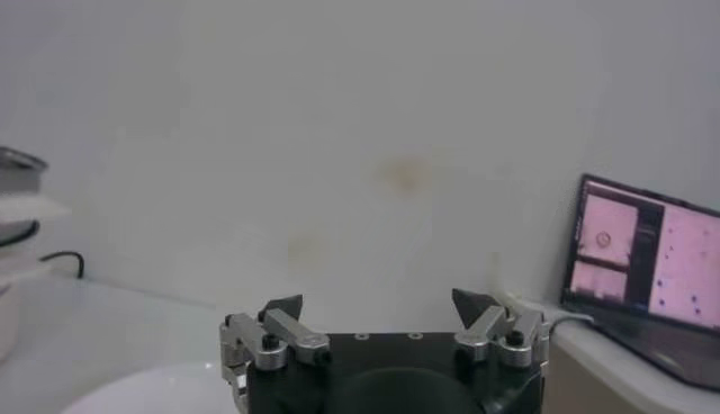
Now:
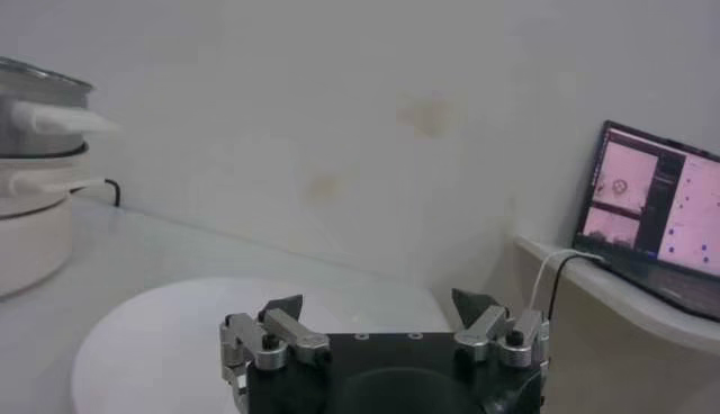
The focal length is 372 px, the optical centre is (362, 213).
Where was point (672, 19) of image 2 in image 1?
[635, 78]
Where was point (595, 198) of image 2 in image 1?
[580, 252]
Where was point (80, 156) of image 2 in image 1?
[28, 241]
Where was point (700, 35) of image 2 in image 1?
[663, 92]
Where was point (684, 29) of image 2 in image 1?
[648, 87]
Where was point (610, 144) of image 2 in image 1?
[590, 197]
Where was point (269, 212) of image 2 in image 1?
[244, 277]
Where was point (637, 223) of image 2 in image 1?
[624, 276]
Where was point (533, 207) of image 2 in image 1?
[518, 263]
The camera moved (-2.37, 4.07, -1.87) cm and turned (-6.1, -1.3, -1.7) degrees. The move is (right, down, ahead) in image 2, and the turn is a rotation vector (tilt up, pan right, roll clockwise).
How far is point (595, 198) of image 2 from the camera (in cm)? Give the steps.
Same point in image 1: (580, 252)
Lens distortion: small
With the camera's turn undone = (580, 252) rotated by (6.1, 1.3, 1.7) degrees = (589, 219)
Disparity in y = 219 - 198 = 21 px
Pixels from centre = 219 - 213 = 6 px
Depth = (focal length × move down - pixels from centre × move ahead) / disparity = (372 × 4.07 - 6 × (-1.87)) / 21 = (1514.04 - (-11.22)) / 21 = 1525.26 / 21 = 72.6 cm
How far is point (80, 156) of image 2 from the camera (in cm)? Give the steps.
Same point in image 1: (28, 241)
Lens distortion: small
With the camera's turn undone = (28, 241) rotated by (6.1, 1.3, 1.7) degrees = (43, 192)
Disparity in x = 43 - 80 = -37 px
Pixels from centre = 43 - 362 = -319 px
Depth = (focal length × move right - pixels from centre × move ahead) / disparity = (372 × (-2.37) - (-319) × (-1.87)) / (-37) = (-881.64 - 596.53) / (-37) = -1478.17 / (-37) = 40.0 cm
